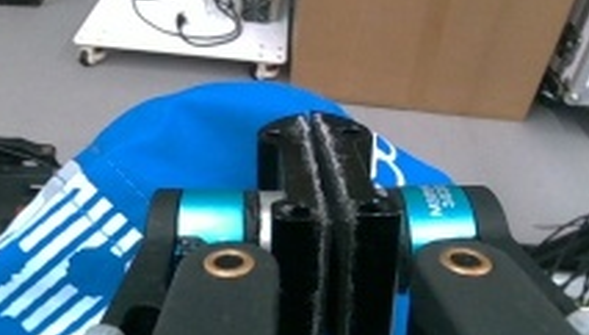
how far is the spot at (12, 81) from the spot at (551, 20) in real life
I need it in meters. 1.63
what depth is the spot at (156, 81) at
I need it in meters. 1.94
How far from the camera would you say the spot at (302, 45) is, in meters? 1.78
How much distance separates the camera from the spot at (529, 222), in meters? 1.58
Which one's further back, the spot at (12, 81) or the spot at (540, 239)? spot at (12, 81)
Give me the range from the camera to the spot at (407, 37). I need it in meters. 1.75
